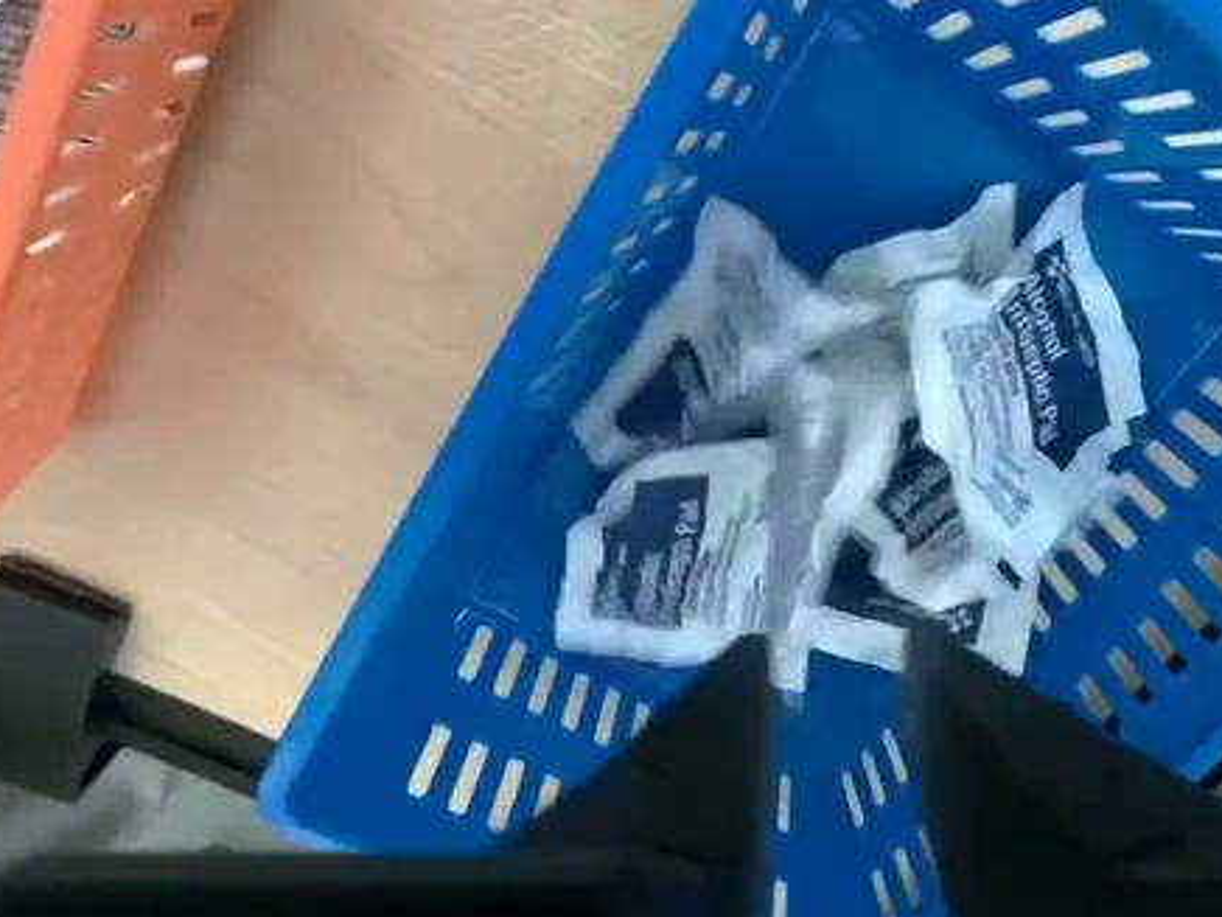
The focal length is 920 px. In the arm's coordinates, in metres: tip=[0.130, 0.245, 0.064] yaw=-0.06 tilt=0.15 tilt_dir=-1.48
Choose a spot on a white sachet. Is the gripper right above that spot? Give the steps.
White sachet: pixel (738, 321)
Spot straight below the gripper: (809, 503)
Gap right in the image ≈ -0.010 m
Gap up in the image ≈ 0.024 m
Image right, in the arm's axes = (cos(yaw), sin(yaw)) = (cos(-0.06), sin(-0.06)) = (0.998, -0.060)
Image up, in the arm's axes = (-sin(yaw), cos(yaw)) = (0.060, 0.998)
Move = gap right × image right + gap up × image up = -0.010 × (0.998, -0.060) + 0.024 × (0.060, 0.998) = (-0.009, 0.025) m
Goal = tip + move = (0.130, 0.245) + (-0.009, 0.025) = (0.121, 0.270) m
Distance to move = √((-0.009)² + 0.025²) = 0.027 m
Lined up (within 0.02 m)? 0.027 ≥ 0.02, so no
